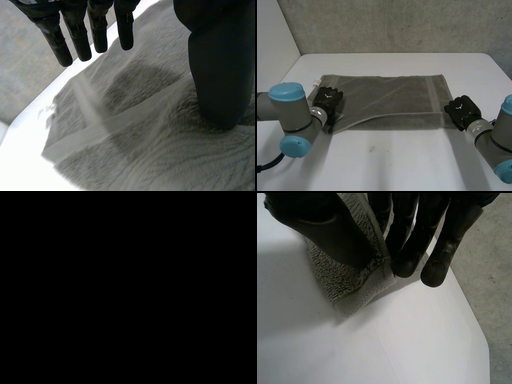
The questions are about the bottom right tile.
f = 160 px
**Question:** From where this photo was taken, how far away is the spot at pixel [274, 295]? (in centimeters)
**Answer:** About 11.3 centimeters from the camera.

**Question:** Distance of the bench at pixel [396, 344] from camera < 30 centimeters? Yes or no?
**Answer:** Yes

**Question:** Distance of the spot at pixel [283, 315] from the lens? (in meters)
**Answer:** I'd say 0.112 meters.

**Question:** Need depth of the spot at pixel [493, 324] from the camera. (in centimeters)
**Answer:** Maybe 58.7 centimeters.

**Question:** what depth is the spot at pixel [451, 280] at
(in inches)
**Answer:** Depth: 21.7 inches.

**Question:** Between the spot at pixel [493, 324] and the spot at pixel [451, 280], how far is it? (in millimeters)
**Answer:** roughly 242 millimeters

